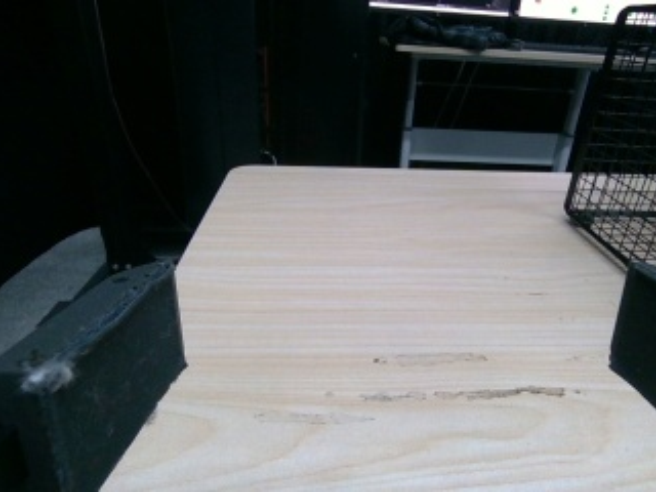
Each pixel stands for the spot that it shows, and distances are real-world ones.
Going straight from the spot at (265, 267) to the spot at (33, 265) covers 163.5cm.
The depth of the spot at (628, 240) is 34.0cm.
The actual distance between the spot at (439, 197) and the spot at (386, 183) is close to 5.9cm.
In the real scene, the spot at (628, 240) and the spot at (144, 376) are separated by 38.2cm, point to point.
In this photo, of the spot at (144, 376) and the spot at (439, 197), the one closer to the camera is the spot at (144, 376).
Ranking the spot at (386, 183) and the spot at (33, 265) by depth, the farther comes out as the spot at (33, 265).
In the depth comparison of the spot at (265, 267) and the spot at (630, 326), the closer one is the spot at (630, 326).
